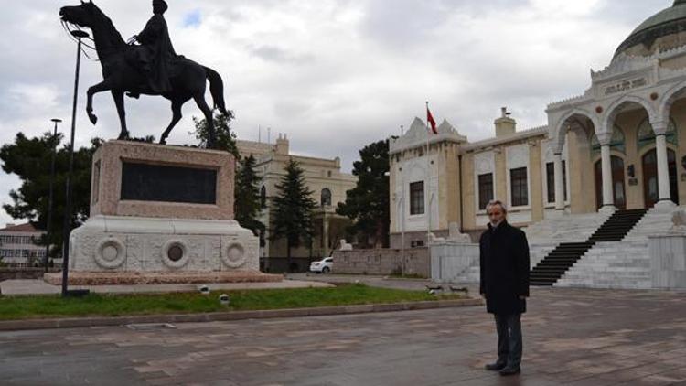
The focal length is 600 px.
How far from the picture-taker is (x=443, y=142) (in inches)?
1620

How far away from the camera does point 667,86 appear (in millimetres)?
25969

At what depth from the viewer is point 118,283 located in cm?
1320

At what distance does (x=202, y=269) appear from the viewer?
47.7ft

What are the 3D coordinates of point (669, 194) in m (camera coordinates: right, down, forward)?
(14.13, 0.06, 25.97)

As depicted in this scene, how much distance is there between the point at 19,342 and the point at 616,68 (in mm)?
27815

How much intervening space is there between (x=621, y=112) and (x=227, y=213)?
2265 centimetres

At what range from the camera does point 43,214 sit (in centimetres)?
2853

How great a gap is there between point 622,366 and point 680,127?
26.2 meters

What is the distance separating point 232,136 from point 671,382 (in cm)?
3427

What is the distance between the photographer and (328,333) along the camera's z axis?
8.60 m

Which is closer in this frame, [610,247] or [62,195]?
[610,247]

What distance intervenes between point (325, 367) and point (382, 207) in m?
43.6

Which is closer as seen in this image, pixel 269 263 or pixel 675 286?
pixel 675 286

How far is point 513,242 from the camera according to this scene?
19.0 feet

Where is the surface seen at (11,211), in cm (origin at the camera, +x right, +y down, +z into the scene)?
(-1631, 92, 2947)

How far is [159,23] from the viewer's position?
15.0m

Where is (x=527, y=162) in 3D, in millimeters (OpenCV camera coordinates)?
(11534, -1917, 37500)

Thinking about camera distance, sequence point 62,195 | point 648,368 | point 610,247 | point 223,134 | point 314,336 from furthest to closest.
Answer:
point 223,134, point 62,195, point 610,247, point 314,336, point 648,368

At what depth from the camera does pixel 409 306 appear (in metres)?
12.7

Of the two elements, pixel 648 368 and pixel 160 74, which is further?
pixel 160 74

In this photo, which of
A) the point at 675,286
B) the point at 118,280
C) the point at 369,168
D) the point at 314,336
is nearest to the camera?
the point at 314,336

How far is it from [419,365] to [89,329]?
5.36 metres
